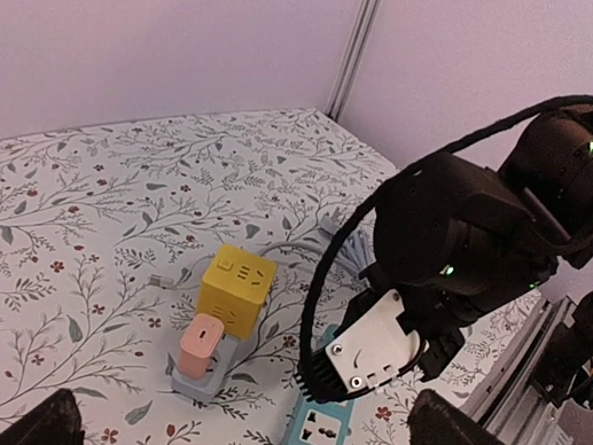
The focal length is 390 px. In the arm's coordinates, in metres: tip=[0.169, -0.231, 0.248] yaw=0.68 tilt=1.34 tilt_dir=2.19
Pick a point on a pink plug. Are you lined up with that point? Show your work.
Pink plug: pixel (203, 335)
Going straight down, the gripper lands: below the picture
Gap right in the picture ≈ 0.009 m
Gap up in the picture ≈ 0.148 m
Picture right, in the arm's axes = (cos(yaw), sin(yaw)) = (cos(0.68), sin(0.68)) = (0.778, 0.629)
Picture up, in the arm's axes = (-sin(yaw), cos(yaw)) = (-0.629, 0.778)
Move = gap right × picture right + gap up × picture up = 0.009 × (0.778, 0.629) + 0.148 × (-0.629, 0.778) = (-0.086, 0.121) m
Goal = tip + move = (0.169, -0.231) + (-0.086, 0.121) = (0.083, -0.110) m
Length of the move = √((-0.086)² + 0.121²) = 0.148 m
Lined up (within 0.02 m)? 0.148 ≥ 0.02, so no
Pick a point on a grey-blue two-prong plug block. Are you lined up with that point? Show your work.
Grey-blue two-prong plug block: pixel (203, 389)
Going straight down, the gripper lands: below the picture
Gap right in the picture ≈ 0.018 m
Gap up in the picture ≈ 0.118 m
Picture right, in the arm's axes = (cos(yaw), sin(yaw)) = (cos(0.68), sin(0.68)) = (0.778, 0.629)
Picture up, in the arm's axes = (-sin(yaw), cos(yaw)) = (-0.629, 0.778)
Move = gap right × picture right + gap up × picture up = 0.018 × (0.778, 0.629) + 0.118 × (-0.629, 0.778) = (-0.060, 0.103) m
Goal = tip + move = (0.169, -0.231) + (-0.060, 0.103) = (0.109, -0.128) m
Length of the move = √((-0.060)² + 0.103²) = 0.119 m
Lined up (within 0.02 m)? 0.119 ≥ 0.02, so no
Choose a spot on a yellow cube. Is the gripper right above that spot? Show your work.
Yellow cube: pixel (239, 278)
Going straight down, the gripper lands: below the picture
Gap right in the picture ≈ 0.035 m
Gap up in the picture ≈ 0.203 m
Picture right, in the arm's axes = (cos(yaw), sin(yaw)) = (cos(0.68), sin(0.68)) = (0.778, 0.629)
Picture up, in the arm's axes = (-sin(yaw), cos(yaw)) = (-0.629, 0.778)
Move = gap right × picture right + gap up × picture up = 0.035 × (0.778, 0.629) + 0.203 × (-0.629, 0.778) = (-0.100, 0.180) m
Goal = tip + move = (0.169, -0.231) + (-0.100, 0.180) = (0.069, -0.051) m
Length of the move = √((-0.100)² + 0.180²) = 0.206 m
Lined up (within 0.02 m)? 0.206 ≥ 0.02, so no
